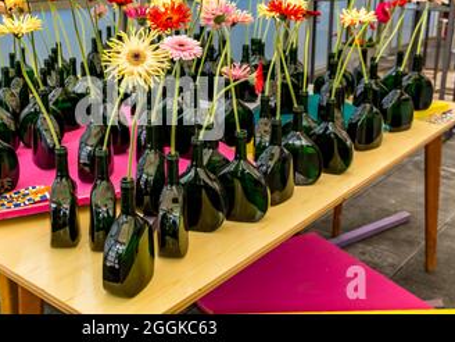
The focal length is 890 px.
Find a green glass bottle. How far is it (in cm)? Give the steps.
Location: (128, 249)
Edge pixels: (125, 296), (131, 178)
Apparent size = √((131 − 125)² + (296 − 178)²) = 118 px
True size ≈ 22.7 cm
Depth = focal length × true size ÷ apparent size = 890 × 22.7 ÷ 118 = 171.2 cm
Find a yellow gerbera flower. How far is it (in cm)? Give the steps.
Location: (136, 59)
Edge pixels: (103, 60), (169, 59)
Apparent size = √((169 − 103)² + (60 − 59)²) = 66 px
True size ≈ 12.8 cm
Depth = focal length × true size ÷ apparent size = 890 × 12.8 ÷ 66 = 172.6 cm
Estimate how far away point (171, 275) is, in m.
1.791
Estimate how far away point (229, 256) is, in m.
1.859
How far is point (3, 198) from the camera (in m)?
2.071
